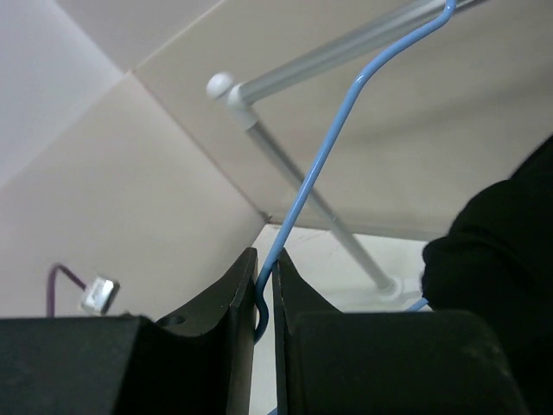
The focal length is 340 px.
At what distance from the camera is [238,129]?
2.572ft

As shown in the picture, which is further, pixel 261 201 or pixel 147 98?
pixel 261 201

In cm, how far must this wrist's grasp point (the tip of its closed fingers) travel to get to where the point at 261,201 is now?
89.0

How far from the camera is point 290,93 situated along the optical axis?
0.601 meters

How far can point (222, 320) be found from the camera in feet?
0.238

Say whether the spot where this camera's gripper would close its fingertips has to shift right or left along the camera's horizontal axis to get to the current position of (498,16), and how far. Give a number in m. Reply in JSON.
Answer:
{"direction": "right", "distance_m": 0.232}

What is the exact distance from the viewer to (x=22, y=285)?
0.701 meters

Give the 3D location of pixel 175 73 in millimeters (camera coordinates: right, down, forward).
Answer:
(-221, -294, 735)

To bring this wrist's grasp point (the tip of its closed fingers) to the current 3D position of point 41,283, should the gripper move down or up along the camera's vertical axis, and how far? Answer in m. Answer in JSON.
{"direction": "down", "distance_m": 0.138}

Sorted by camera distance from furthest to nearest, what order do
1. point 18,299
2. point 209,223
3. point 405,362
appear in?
1. point 209,223
2. point 18,299
3. point 405,362

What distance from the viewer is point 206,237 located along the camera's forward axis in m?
0.996

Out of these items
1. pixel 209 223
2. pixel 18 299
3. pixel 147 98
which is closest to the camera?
pixel 18 299

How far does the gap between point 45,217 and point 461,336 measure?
859mm

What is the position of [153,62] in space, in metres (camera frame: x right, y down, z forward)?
(-0.275, -0.324, 0.747)

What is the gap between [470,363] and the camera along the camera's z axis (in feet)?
0.102

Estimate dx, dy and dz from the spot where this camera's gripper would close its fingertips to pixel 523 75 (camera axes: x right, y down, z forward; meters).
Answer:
(0.279, -0.169, 0.228)

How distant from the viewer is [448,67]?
0.416m

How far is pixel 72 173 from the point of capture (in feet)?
2.460

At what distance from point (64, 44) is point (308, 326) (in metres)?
0.911

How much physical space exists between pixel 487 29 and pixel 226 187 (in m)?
0.777

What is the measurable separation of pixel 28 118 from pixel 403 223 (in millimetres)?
808

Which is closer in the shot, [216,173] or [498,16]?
[498,16]

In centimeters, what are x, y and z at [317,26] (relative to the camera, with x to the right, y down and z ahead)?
(5.4, -25.2, 46.5)

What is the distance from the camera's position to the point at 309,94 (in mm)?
578

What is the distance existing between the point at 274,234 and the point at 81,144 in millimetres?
529

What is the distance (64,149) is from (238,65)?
43.2 cm

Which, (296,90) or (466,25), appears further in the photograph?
(296,90)
